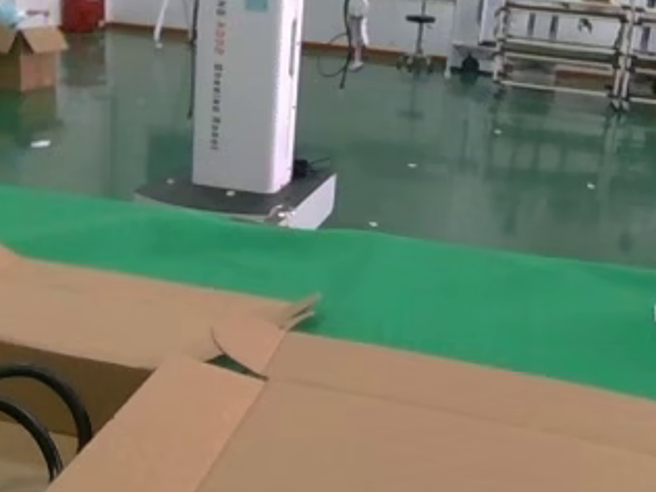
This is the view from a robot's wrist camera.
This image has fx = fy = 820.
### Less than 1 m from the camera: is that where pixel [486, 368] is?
Yes

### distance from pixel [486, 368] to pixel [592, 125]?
Taking depth into account, pixel [486, 368] and pixel [592, 125] are 5.05 m apart.

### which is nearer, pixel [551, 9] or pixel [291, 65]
In this photo, of pixel [551, 9] and pixel [291, 65], the one closer to the camera is pixel [291, 65].

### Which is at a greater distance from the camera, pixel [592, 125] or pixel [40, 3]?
Of pixel [592, 125] and pixel [40, 3], the more distant from the viewpoint is pixel [40, 3].

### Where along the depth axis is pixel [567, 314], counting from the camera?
From the lens, pixel [567, 314] is about 0.68 m away.

